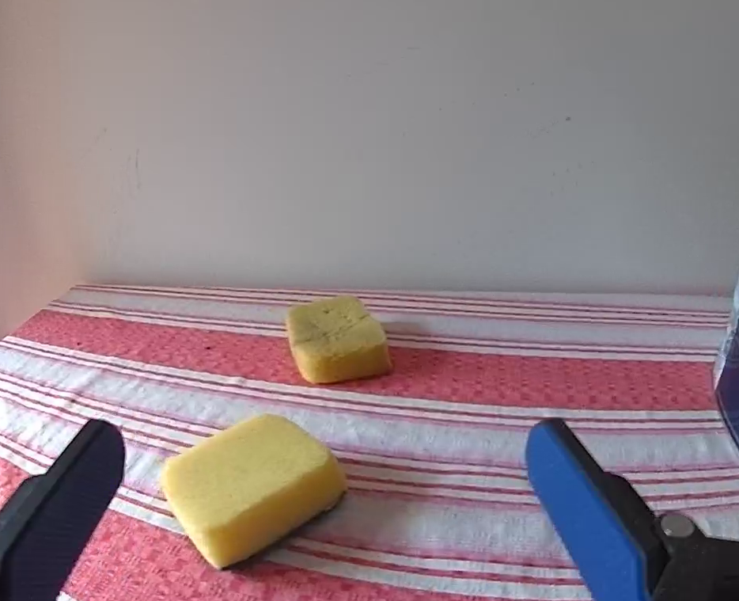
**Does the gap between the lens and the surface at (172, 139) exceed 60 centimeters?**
no

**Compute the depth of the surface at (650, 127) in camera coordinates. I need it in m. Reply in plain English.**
The surface at (650, 127) sits 0.294 meters from the camera.

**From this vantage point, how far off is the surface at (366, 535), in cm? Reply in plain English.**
The surface at (366, 535) lies at roughly 17.8 centimeters from the camera.

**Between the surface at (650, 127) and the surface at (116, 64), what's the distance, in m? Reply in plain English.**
Measured point to point, the surface at (650, 127) and the surface at (116, 64) are 0.424 meters apart.

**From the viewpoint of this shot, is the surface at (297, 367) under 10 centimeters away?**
no

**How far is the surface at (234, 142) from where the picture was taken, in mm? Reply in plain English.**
The z-distance from the camera to the surface at (234, 142) is 352 millimeters.

